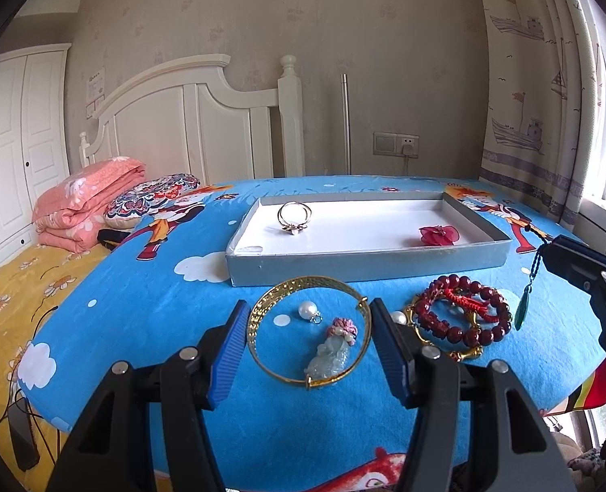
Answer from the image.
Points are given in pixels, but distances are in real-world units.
What's the spatial distance between point (289,317) and point (347,415)? Tell me briefly. Close to 89mm.
Report the depth value at point (419,308). Tell me briefly. Close to 161mm.
Tell me which of point (347,415) and point (484,122) is more distant from the lens. Tell me briefly. Farther: point (484,122)
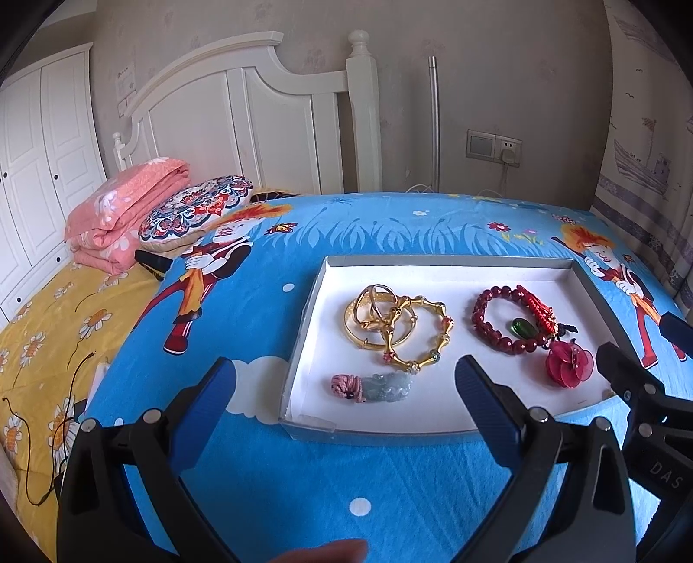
What's the spatial distance between point (486,422) and point (198,185)? Tell me briefly. Close to 935mm.
Report the depth value at point (388,109). Tell me briefly. Close to 662mm.
Tell me which of point (537,332) and point (198,185) is more distant from the lens. Tell me briefly. Farther: point (198,185)
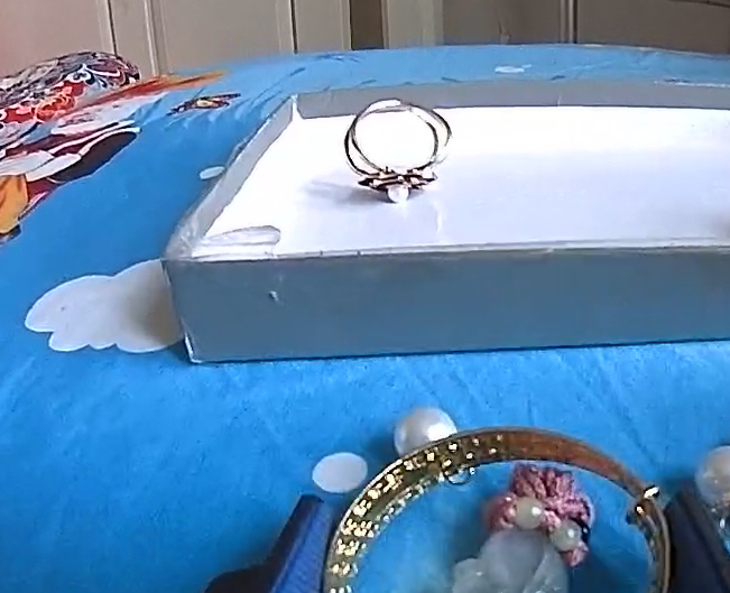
What's the spatial distance between point (665,476) and point (702,554)? Tell me briefly. Close to 49mm.
Report the depth value at point (702,554). Tell me briefly. Close to 89mm.
Tell me which of point (468,405) and point (527,156) is more distant from the lens. Tell me briefly. Farther: point (527,156)
